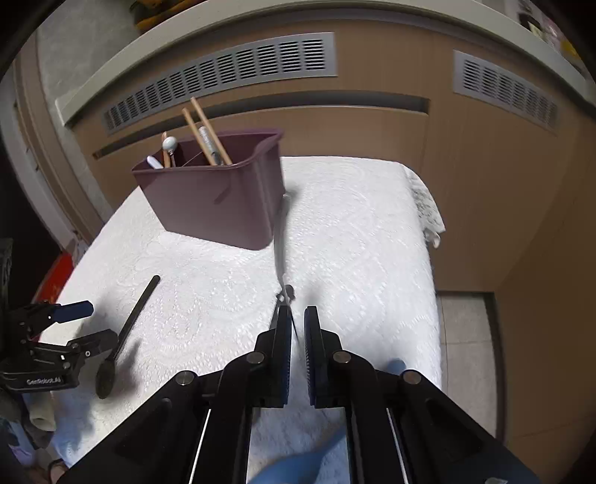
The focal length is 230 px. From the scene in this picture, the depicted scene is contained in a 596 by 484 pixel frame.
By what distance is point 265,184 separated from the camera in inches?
8.24

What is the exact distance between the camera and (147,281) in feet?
0.776

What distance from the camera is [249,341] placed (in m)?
0.181

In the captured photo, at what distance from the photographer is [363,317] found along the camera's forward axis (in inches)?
7.20

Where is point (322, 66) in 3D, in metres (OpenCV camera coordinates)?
(0.040, -0.288, 0.268)

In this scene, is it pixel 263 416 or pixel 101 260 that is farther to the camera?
pixel 101 260

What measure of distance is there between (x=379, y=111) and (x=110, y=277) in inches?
19.04

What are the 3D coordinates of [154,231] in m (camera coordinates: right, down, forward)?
(-0.215, -0.033, 0.300)

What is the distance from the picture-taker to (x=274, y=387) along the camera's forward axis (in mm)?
67

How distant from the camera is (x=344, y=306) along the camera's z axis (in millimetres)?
193

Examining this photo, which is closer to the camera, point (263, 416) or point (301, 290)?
point (263, 416)

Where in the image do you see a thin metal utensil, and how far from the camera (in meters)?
[281,242], 0.253 meters

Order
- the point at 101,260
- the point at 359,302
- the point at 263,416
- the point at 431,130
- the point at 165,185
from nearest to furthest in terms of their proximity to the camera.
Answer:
the point at 263,416 < the point at 359,302 < the point at 165,185 < the point at 101,260 < the point at 431,130

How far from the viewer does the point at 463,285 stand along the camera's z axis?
0.578 m

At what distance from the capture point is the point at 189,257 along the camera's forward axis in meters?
0.254

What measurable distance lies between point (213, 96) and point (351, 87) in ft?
0.800

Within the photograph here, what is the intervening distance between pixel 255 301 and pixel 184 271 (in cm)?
9.9

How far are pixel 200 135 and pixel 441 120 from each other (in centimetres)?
37.1
